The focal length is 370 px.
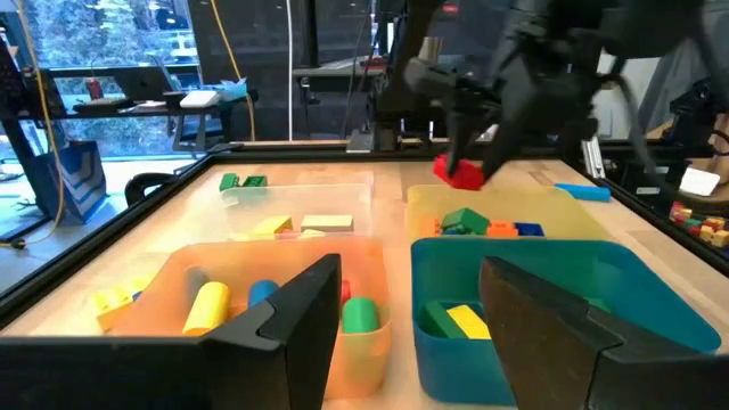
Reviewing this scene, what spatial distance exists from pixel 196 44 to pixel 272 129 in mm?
905

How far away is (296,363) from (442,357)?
0.649 ft

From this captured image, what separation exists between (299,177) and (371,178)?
137mm

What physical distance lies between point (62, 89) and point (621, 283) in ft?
8.86

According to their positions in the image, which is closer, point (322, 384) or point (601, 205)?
point (322, 384)

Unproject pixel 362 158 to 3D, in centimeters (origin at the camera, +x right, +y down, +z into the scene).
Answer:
(-1.1, -10.4, 76.5)

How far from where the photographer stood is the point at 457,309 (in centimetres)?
32.1

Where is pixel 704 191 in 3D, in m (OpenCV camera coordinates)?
(0.989, -0.050, 1.072)

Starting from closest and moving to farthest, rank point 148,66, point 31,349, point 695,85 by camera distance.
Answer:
point 31,349 → point 695,85 → point 148,66

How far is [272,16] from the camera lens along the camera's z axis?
293.6 centimetres

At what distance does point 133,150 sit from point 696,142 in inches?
141.95

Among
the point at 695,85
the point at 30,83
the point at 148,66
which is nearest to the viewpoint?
the point at 695,85

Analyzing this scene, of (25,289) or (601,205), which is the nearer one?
(25,289)

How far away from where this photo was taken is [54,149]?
212.5cm

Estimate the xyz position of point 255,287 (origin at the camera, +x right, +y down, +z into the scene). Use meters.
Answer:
(-0.102, 0.071, 0.334)

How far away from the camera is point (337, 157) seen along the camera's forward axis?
76.4 centimetres

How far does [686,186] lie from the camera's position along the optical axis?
1.12m

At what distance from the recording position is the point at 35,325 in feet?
1.13

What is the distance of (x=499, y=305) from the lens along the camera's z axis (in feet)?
0.30

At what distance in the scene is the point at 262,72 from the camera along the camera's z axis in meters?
3.10

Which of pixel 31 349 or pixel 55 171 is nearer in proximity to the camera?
pixel 31 349

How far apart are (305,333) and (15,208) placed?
3521 mm

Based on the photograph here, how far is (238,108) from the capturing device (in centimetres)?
242.1
